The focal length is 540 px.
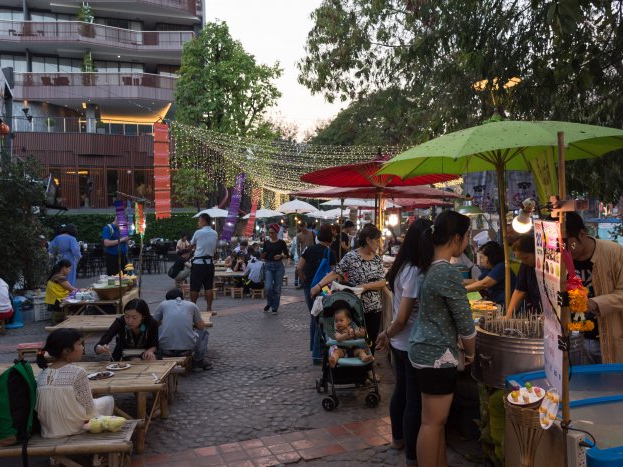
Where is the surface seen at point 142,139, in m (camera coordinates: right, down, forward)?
(-10.21, -5.68, 32.61)

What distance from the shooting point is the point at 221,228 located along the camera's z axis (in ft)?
98.9

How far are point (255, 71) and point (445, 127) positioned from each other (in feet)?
60.7

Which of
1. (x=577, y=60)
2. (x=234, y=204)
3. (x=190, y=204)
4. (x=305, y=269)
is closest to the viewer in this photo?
(x=577, y=60)

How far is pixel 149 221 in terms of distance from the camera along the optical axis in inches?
1210

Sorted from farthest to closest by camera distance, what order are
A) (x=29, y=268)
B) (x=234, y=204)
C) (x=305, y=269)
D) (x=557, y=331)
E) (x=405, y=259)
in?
(x=234, y=204), (x=29, y=268), (x=305, y=269), (x=405, y=259), (x=557, y=331)

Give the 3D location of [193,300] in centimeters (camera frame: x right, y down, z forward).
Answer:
(-217, 123, 992)

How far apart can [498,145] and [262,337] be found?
6608 mm

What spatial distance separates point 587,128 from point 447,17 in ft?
19.3

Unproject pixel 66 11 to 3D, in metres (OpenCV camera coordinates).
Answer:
(-15.29, -13.85, 33.63)

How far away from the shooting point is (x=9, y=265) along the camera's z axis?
11.9 meters

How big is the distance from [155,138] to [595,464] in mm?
10691

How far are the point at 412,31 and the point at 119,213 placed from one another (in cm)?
867

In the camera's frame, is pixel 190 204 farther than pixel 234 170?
Yes

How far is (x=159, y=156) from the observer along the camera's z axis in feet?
37.8

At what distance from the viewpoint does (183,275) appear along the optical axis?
43.9 feet

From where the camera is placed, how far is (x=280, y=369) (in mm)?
7296

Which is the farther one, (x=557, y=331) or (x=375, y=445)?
(x=375, y=445)

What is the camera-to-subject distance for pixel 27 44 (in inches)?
1280

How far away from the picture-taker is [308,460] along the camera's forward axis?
4445 millimetres

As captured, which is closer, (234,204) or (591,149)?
(591,149)

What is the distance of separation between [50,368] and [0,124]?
21.6 metres

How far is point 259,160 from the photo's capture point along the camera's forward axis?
16573 millimetres
